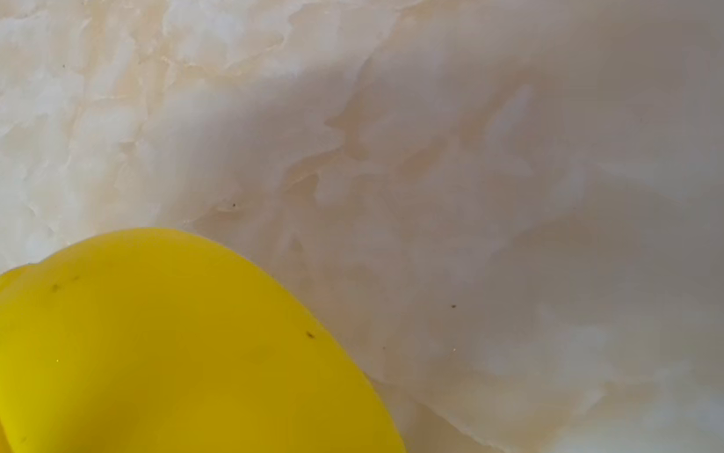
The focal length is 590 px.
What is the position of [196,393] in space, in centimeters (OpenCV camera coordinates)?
(-2.6, 2.5, 9.0)

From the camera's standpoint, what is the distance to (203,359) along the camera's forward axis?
9.4 cm

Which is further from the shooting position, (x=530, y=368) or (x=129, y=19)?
(x=129, y=19)

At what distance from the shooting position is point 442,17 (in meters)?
0.203

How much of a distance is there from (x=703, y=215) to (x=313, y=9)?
5.17 inches

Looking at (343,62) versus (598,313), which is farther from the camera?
(343,62)

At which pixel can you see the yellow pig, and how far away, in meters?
[164,371], 0.090 meters

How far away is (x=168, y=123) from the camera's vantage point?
0.227 meters

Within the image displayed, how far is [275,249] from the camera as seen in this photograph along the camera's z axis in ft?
0.664

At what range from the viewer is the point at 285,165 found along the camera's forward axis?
0.208 meters

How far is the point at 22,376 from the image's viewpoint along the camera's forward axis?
8.7 cm

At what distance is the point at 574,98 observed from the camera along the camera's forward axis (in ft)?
0.614

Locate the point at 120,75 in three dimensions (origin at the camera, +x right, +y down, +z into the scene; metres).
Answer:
(-0.105, -0.062, 0.240)

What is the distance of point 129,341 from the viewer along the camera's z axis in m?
0.091

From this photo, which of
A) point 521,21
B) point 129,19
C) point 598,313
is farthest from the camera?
point 129,19

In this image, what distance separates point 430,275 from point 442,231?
0.013 m

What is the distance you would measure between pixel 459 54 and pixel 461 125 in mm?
22

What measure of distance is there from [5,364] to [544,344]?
5.36 inches
